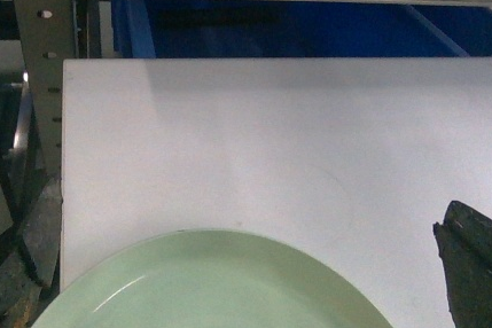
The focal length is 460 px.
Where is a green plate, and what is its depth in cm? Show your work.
Pixel: (201, 306)
Edges: (47, 308), (375, 308)
Span in pixels = 375 - 47 = 328 px
True span ≈ 14.9 cm
Depth = focal length × true span / span in pixels = 460 × 14.9 / 328 = 20.9 cm
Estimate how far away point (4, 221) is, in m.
0.581
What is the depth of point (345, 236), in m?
0.269
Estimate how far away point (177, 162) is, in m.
0.290
